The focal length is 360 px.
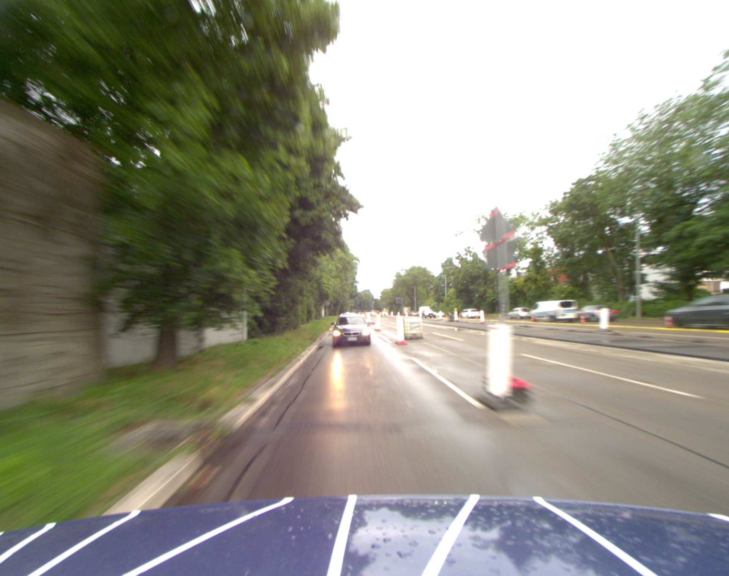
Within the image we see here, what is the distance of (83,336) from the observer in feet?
18.8

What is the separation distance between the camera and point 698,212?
28431 millimetres

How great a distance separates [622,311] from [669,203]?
377 inches

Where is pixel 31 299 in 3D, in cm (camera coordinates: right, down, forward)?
(-457, 16, 480)

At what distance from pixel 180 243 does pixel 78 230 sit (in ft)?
4.85

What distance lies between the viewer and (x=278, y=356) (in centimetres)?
1028

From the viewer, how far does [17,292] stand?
441cm

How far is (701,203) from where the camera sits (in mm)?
30716

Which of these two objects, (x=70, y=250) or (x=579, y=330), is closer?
(x=70, y=250)

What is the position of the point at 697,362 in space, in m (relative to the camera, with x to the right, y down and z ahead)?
(9.01, 2.05, 10.01)

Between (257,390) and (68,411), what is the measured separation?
3.05 m

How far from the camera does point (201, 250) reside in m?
6.82

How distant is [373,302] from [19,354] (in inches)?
1590

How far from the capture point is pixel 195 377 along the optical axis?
23.8 feet

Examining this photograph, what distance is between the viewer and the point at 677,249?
27327 millimetres

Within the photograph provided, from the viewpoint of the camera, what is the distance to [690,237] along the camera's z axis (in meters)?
25.8

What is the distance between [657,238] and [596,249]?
11271 mm

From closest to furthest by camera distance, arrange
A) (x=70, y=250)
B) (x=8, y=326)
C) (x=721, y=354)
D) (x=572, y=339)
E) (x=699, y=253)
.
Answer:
1. (x=8, y=326)
2. (x=70, y=250)
3. (x=721, y=354)
4. (x=572, y=339)
5. (x=699, y=253)

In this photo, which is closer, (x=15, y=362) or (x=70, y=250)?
(x=15, y=362)

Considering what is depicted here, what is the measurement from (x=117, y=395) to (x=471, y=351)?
11633 mm

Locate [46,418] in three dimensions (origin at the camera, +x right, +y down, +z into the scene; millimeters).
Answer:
(-4319, 1767, 4631)

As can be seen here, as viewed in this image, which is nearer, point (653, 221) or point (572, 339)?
point (572, 339)

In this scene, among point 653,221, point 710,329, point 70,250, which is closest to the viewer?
point 70,250
